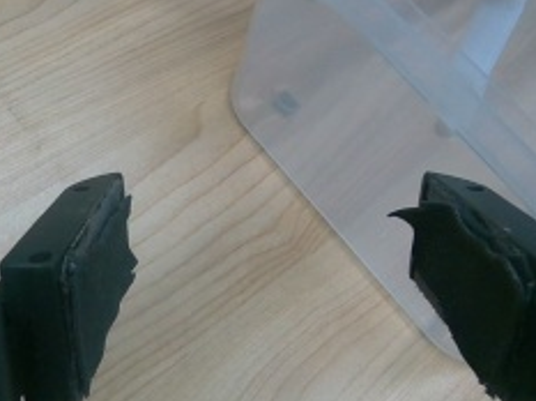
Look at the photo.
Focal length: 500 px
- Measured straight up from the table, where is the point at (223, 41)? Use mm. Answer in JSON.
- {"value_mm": 0}
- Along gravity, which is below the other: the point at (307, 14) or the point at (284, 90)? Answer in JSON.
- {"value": "point at (284, 90)"}
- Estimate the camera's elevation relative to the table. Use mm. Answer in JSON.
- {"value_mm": 190}
